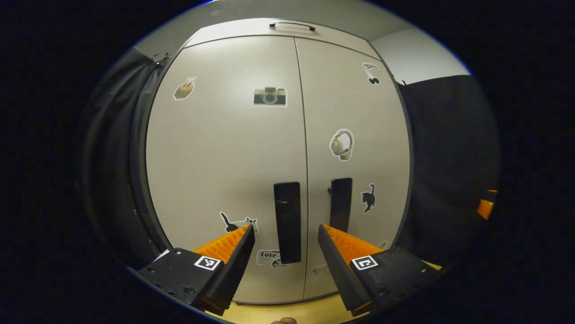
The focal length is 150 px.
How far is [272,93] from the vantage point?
167 mm

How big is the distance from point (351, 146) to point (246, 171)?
0.15m

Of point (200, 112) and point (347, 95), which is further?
point (347, 95)

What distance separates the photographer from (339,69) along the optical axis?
18.8cm

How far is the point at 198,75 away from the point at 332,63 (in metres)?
0.23

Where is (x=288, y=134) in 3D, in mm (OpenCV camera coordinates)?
(3, -43, 172)

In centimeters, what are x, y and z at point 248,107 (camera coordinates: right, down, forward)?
(-4.8, -8.2, 16.2)

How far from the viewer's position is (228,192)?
0.16 m

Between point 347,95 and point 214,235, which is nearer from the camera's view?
point 214,235

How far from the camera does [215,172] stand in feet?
0.52

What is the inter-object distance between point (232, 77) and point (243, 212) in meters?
0.21

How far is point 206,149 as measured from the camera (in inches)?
6.10

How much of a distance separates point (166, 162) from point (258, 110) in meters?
0.15

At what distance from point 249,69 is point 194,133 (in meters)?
0.13

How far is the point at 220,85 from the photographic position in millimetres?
155

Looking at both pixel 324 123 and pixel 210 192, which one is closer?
pixel 210 192

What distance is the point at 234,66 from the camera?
0.16m

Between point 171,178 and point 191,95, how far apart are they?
0.13 m

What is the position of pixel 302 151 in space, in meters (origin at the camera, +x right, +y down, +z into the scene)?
(0.020, -0.018, 0.176)

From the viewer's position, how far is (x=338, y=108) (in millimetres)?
186

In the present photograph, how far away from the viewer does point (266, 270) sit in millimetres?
172
